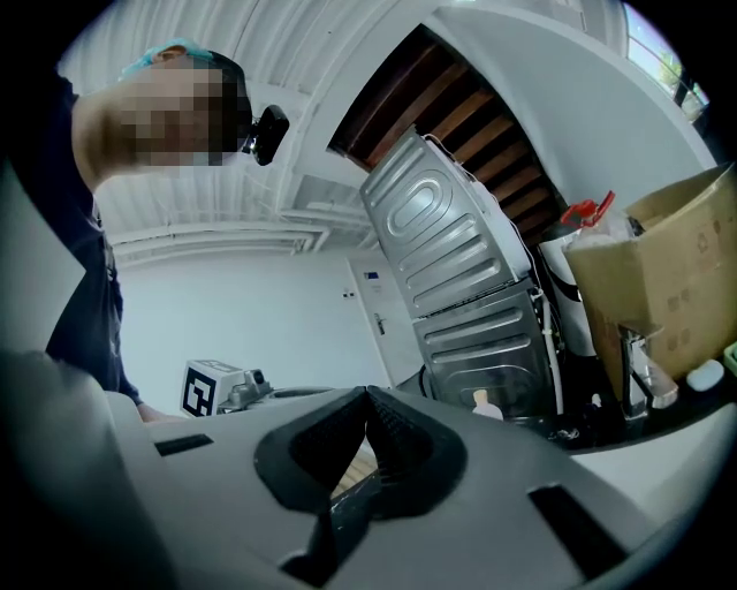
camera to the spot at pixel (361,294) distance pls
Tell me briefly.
I'd say 2.5m.
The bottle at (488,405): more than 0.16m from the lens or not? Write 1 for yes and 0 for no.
1
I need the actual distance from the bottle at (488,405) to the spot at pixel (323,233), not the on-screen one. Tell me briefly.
It's about 2.3m.
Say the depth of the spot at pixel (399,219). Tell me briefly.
The camera is 0.8m from the spot at pixel (399,219).
